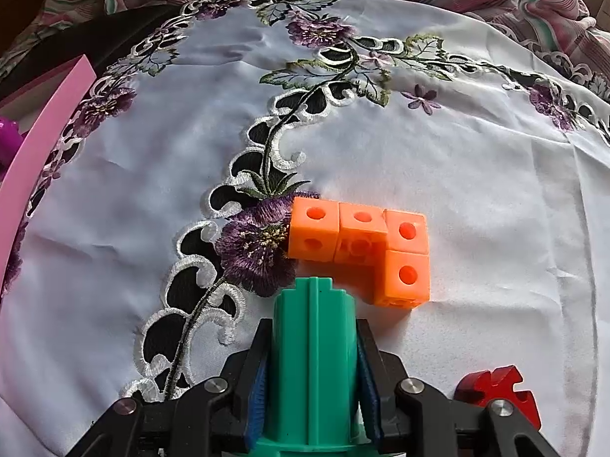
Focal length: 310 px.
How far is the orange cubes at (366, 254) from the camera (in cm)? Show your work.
Physical span ≈ 6.1 cm
Endpoints: (287, 244), (429, 263)
Span in the image = √((429 - 287)² + (263 - 244)²) = 143 px
Depth = focal length × physical span / span in the image = 310 × 6.1 / 143 = 13.2 cm
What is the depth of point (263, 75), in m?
0.199
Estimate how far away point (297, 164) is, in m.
0.164
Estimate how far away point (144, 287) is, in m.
0.130
